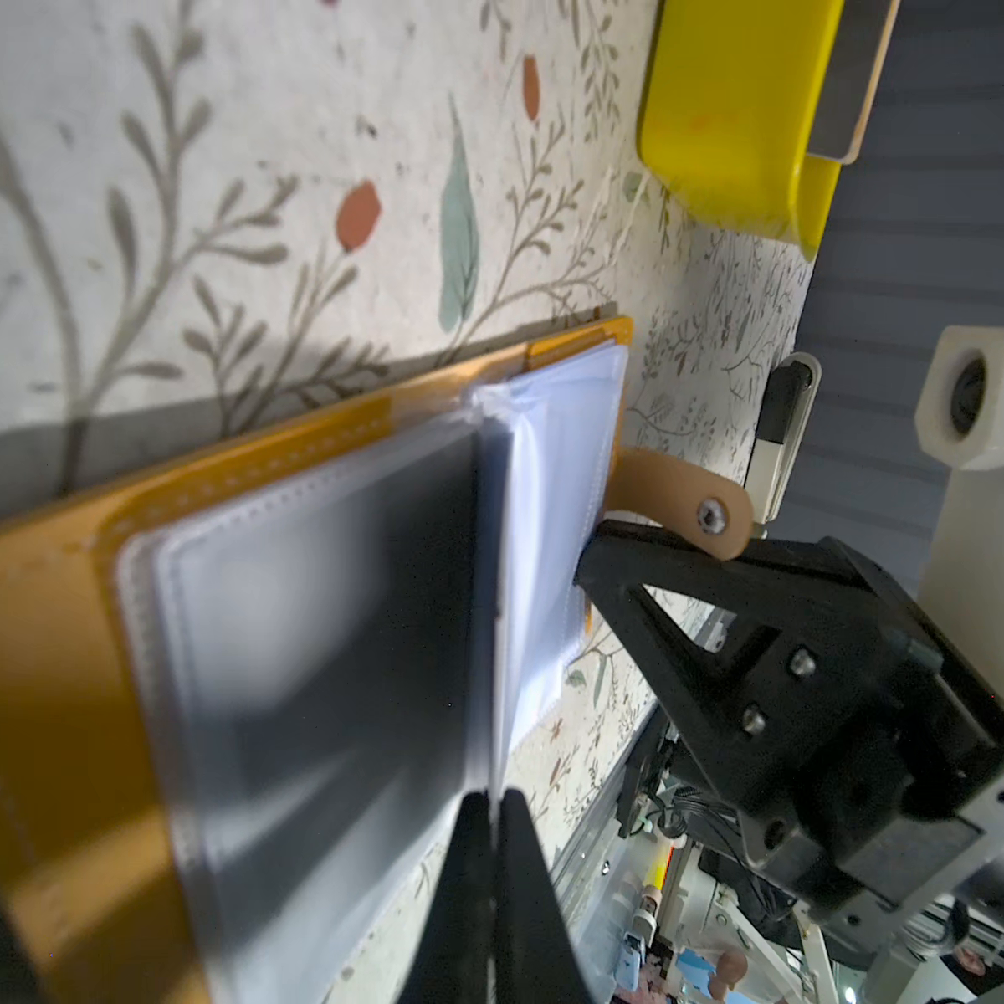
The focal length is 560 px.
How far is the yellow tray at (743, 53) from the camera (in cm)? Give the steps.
Actual size ≈ 4.1 cm
Edge pixels: (640, 127), (811, 129)
Size in pixels = sqrt((811 - 640)^2 + (129 - 127)^2) = 171 px
Depth = focal length * actual size / size in pixels = 560 * 4.1 / 171 = 13.4 cm
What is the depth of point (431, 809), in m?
0.13
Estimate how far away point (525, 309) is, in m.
0.12
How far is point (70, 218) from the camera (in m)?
0.05
